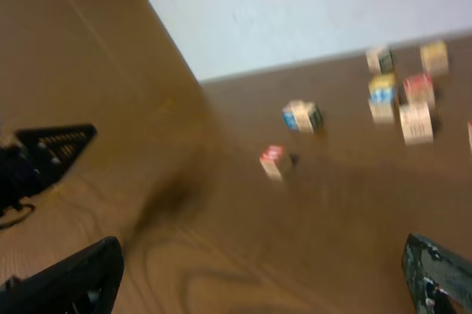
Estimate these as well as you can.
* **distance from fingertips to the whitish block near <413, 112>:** 30.7 cm
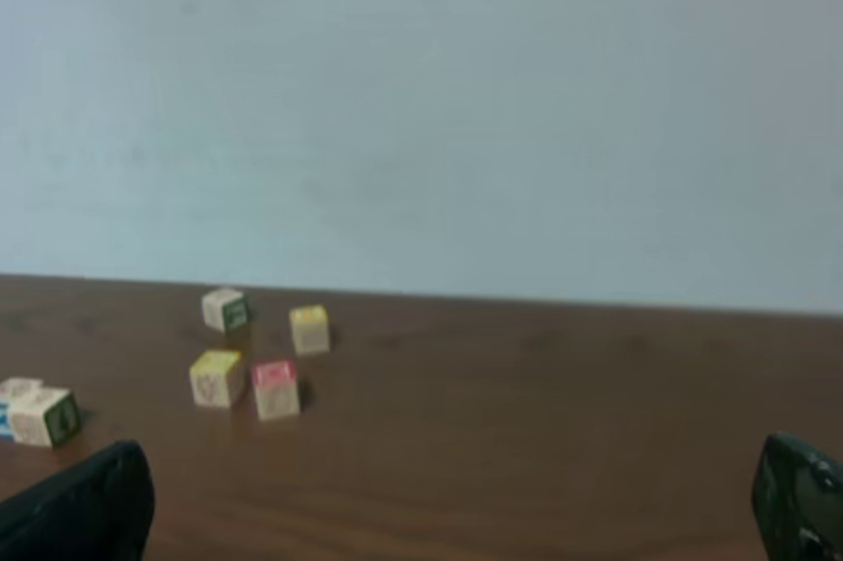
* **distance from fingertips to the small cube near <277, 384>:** 37.7 cm
